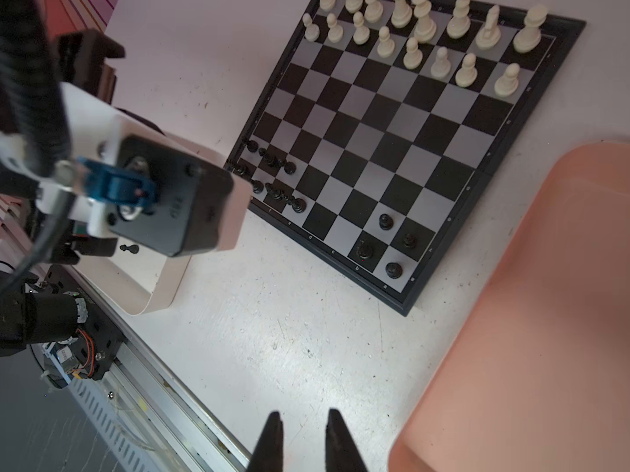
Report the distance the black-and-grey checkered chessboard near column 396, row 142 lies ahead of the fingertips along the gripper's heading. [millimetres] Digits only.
220
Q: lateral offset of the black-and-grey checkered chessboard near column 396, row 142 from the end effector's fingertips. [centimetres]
9.0 right
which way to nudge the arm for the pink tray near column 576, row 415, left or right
right
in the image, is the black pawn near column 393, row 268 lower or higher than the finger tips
Higher.
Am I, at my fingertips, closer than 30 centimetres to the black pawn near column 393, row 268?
Yes.
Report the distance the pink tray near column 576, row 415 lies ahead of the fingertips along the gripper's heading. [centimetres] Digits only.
7.6
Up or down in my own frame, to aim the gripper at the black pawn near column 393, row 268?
down
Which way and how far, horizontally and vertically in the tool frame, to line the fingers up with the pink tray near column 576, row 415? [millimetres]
197 right, 100 down
